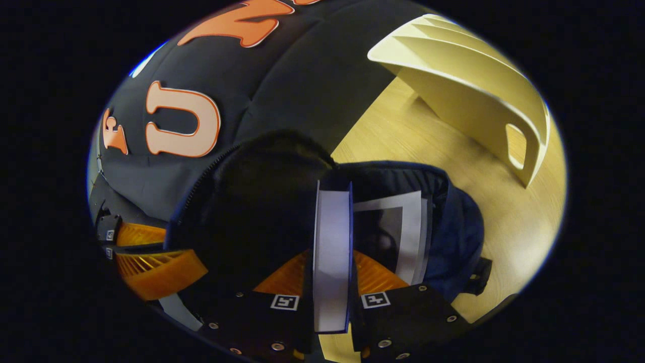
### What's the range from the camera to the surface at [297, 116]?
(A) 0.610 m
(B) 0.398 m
(B)

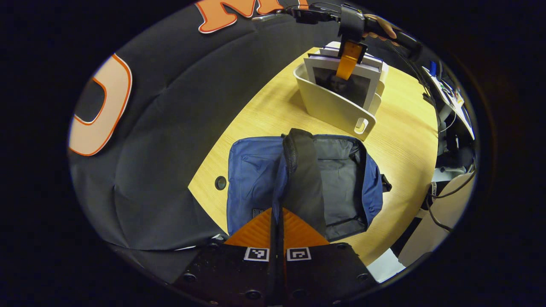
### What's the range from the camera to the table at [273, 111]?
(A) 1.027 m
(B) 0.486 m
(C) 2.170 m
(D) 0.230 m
(B)

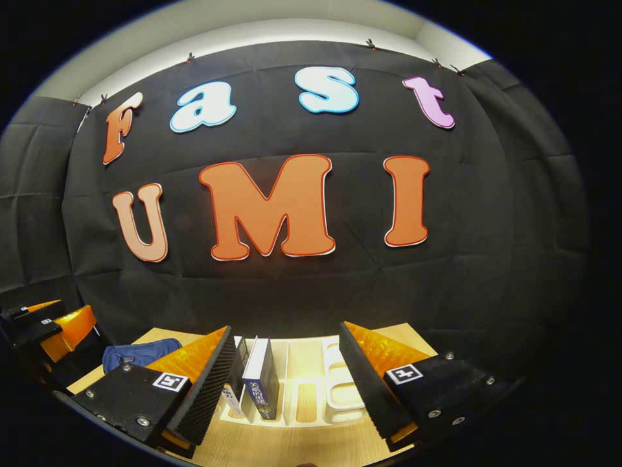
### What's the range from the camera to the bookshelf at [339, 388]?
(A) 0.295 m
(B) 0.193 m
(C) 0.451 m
(A)

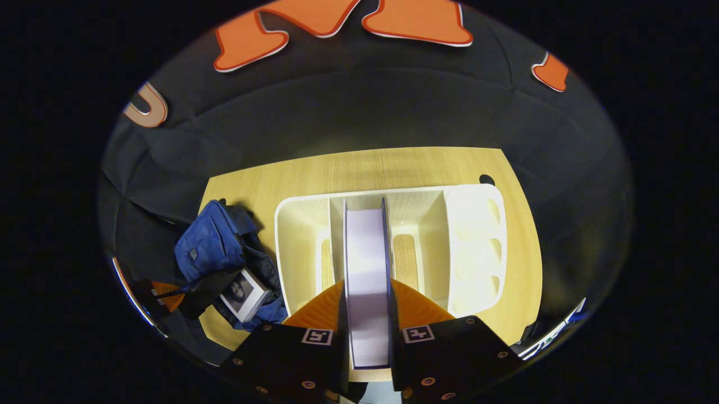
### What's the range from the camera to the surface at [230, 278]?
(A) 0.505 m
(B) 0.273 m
(B)

